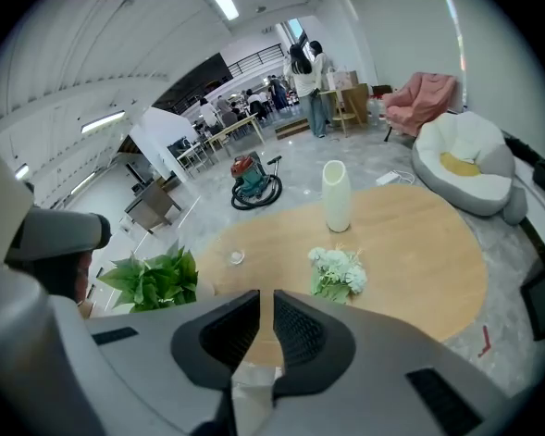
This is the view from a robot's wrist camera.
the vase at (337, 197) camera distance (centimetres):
31.8
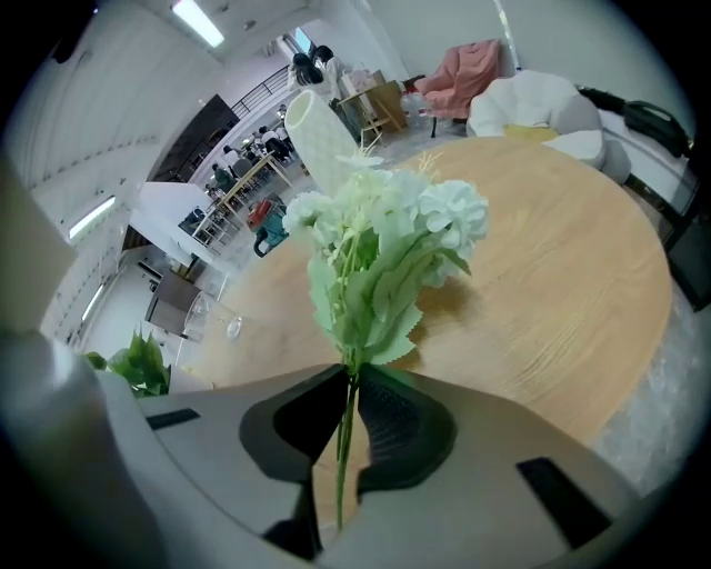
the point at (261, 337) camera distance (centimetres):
26.9
